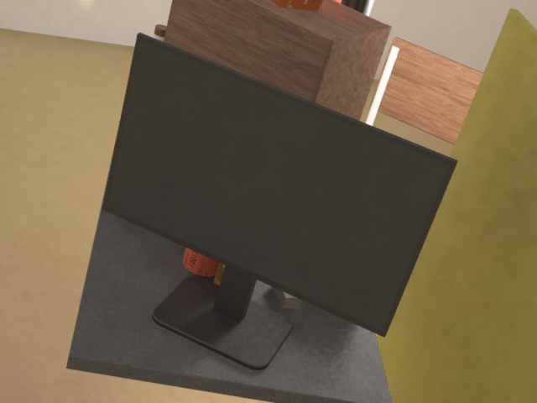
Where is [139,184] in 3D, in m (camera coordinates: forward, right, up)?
(1.522, -0.219, 0.029)

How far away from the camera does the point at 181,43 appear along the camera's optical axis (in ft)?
5.76

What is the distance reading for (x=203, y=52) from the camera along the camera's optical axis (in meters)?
1.73

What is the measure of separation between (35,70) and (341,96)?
2807 millimetres

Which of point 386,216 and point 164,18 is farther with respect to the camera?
point 164,18

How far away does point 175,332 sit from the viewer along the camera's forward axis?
1.51 metres

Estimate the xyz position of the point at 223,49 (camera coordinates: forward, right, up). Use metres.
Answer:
(1.703, -0.086, 0.289)

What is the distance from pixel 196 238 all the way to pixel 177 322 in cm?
14.7

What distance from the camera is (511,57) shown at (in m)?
2.00

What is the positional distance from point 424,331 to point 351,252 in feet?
2.72

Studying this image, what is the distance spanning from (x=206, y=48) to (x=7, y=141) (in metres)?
2.05

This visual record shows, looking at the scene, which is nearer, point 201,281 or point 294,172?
point 294,172

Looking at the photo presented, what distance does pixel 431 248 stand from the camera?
88.42 inches

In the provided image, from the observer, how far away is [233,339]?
5.004 feet

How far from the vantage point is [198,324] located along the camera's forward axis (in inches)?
60.45

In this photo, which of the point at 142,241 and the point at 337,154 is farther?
the point at 142,241

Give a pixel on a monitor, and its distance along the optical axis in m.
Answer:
(267, 200), 1.443 m

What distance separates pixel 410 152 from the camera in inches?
52.13
